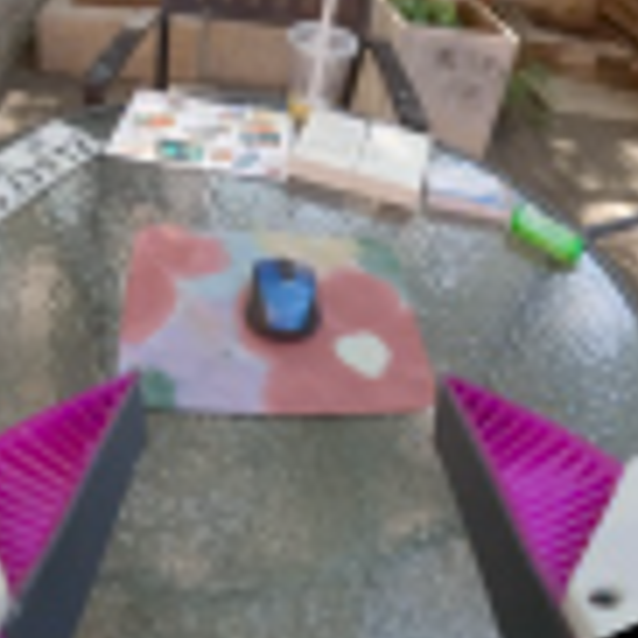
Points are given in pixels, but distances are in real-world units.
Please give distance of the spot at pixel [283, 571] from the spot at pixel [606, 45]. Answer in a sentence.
Taking depth into account, the spot at pixel [283, 571] and the spot at pixel [606, 45] are 138.8 inches apart.
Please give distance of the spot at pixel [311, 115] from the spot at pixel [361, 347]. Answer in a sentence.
Taking depth into account, the spot at pixel [311, 115] and the spot at pixel [361, 347] are 13.1 inches apart.
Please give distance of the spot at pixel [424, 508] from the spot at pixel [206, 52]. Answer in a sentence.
Taking depth into account, the spot at pixel [424, 508] and the spot at pixel [206, 52] are 85.9 inches apart.
